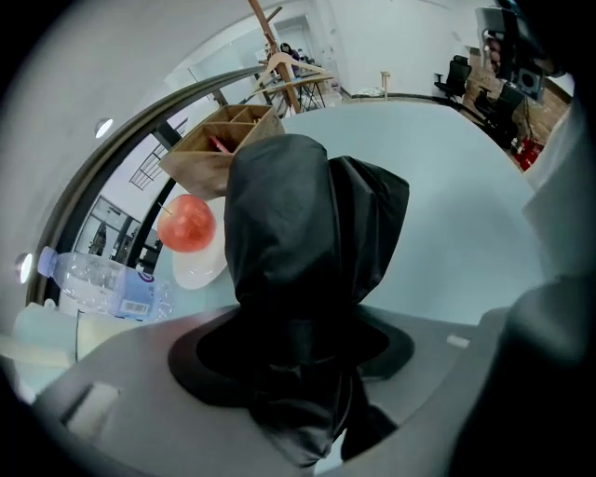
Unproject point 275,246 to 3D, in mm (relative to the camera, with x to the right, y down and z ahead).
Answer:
(-13, 8, 88)

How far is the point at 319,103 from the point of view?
1.69 metres

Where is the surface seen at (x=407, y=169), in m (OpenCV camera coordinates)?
(0.187, -0.109, 0.187)

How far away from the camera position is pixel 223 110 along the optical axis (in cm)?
23.1

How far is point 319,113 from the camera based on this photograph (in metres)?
0.33

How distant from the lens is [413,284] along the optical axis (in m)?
0.13

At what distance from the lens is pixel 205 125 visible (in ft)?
0.68

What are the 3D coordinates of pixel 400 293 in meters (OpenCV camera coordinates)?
(0.123, 0.069, 0.135)

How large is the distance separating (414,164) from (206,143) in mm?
387

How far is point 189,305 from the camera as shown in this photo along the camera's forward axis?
0.18 meters

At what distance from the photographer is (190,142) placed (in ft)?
0.65

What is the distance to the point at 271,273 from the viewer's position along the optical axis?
0.09 metres

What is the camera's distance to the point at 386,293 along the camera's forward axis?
0.461 ft
